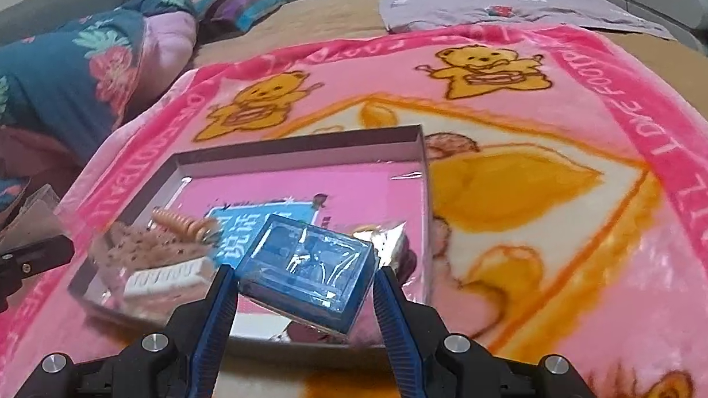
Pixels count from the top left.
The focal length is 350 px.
Input: width of the small blue jewelry box @ x=306, y=265?
Output: approximately 43 millimetres
Input: Give the depth of the small blue jewelry box @ x=306, y=265 relative to the camera.
Output: approximately 113 millimetres
